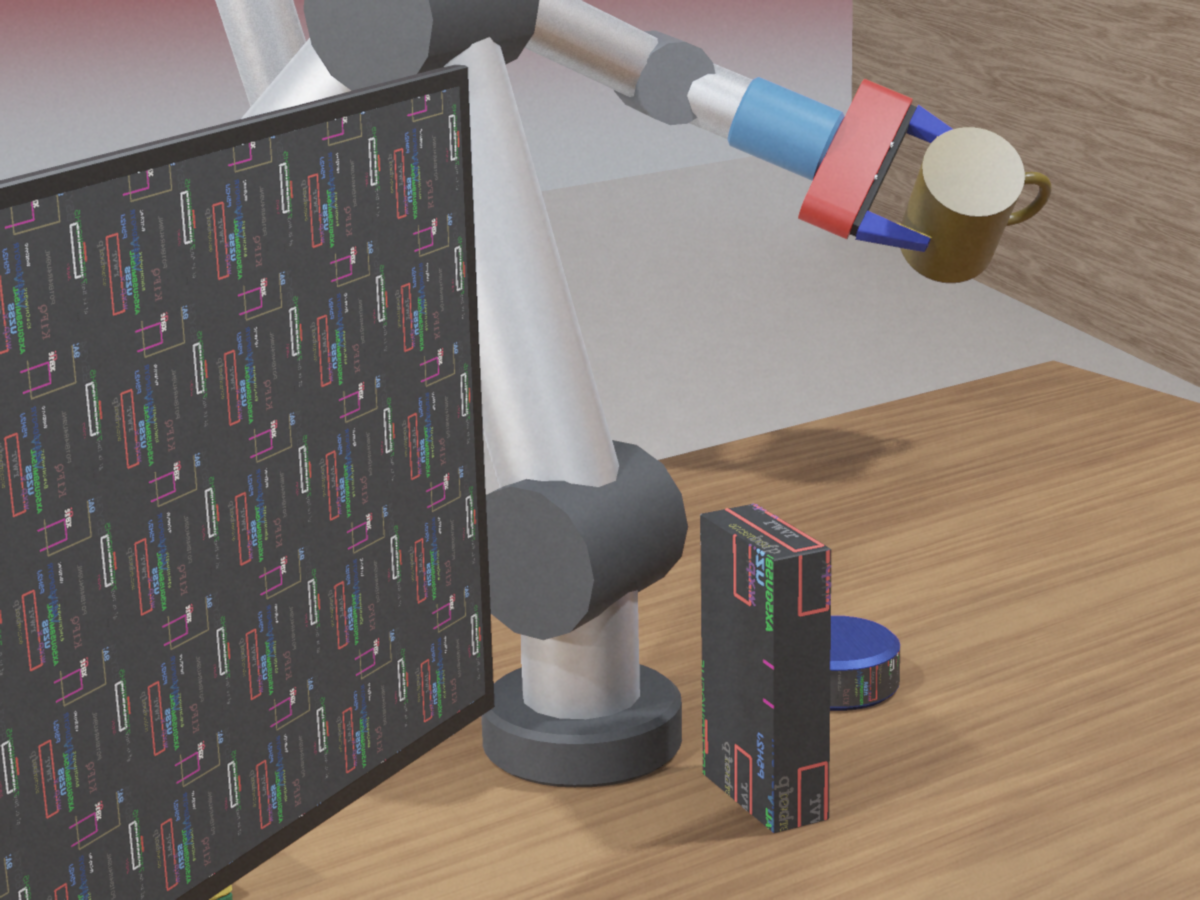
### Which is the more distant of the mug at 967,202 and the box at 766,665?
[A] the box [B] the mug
B

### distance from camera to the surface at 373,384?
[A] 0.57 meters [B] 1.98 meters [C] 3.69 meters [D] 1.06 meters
D

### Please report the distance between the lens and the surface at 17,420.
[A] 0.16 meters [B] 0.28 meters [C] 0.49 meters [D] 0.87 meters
D

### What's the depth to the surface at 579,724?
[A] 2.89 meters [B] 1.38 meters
B

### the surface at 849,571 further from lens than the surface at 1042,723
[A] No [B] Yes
B

